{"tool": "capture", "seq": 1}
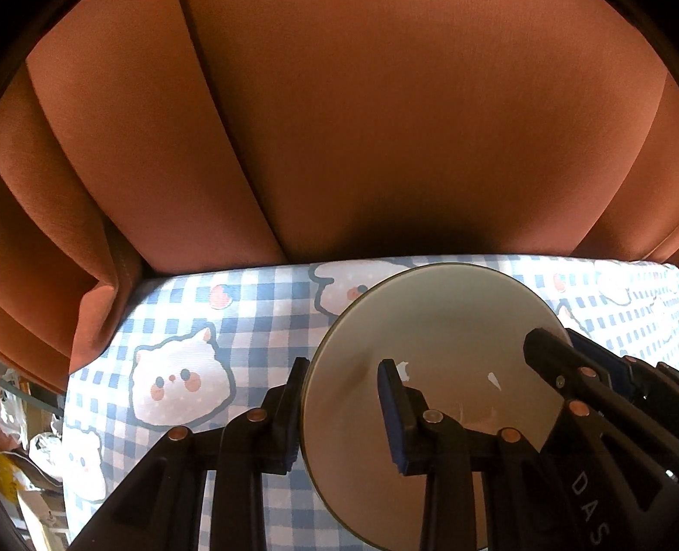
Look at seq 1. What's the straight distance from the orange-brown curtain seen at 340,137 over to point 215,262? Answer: They're about 15.1 cm apart.
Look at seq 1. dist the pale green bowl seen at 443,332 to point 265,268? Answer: Straight line: 16.3 cm.
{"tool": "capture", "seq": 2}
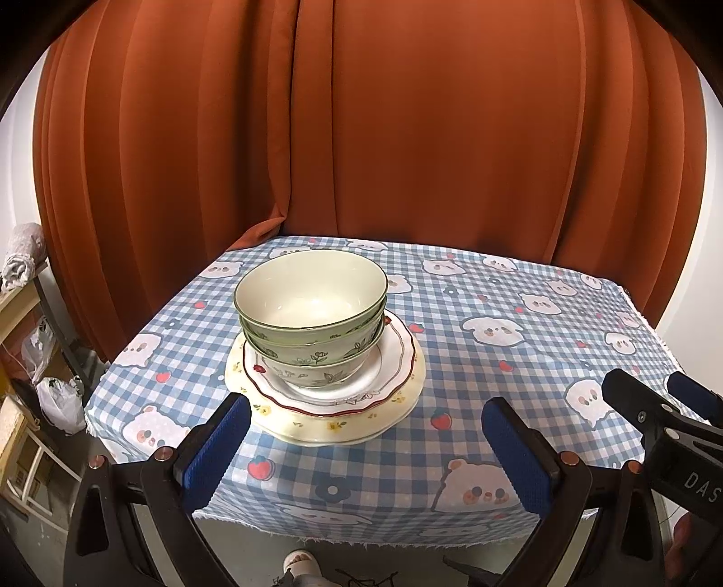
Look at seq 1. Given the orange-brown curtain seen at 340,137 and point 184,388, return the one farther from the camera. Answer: point 184,388
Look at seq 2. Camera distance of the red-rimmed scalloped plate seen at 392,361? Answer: It's roughly 28.2 cm from the lens.
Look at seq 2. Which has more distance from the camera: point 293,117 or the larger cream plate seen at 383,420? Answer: The more distant is point 293,117.
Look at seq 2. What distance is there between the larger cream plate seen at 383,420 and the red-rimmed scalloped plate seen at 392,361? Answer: roughly 7.2 cm
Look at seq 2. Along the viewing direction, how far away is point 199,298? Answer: Looks like 42.6 cm.
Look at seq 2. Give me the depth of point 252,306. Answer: Roughly 22.6 cm.
